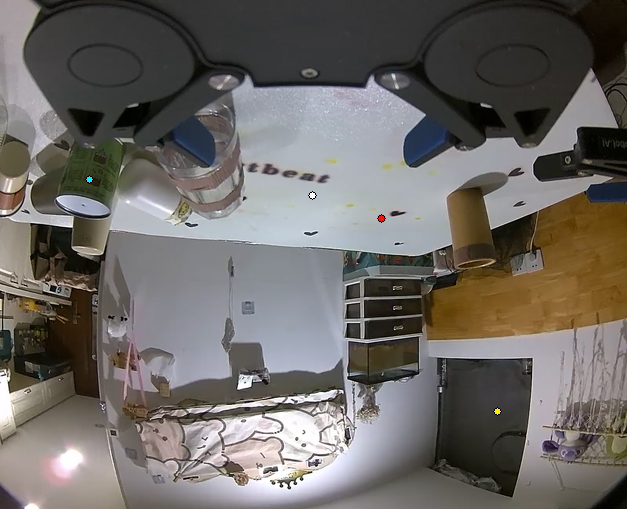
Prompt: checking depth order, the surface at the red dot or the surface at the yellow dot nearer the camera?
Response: surface at the red dot

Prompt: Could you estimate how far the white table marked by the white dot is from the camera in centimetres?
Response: 45.1

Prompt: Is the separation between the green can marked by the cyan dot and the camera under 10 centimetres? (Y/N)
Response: N

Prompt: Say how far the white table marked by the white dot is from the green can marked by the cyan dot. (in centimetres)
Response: 31.8

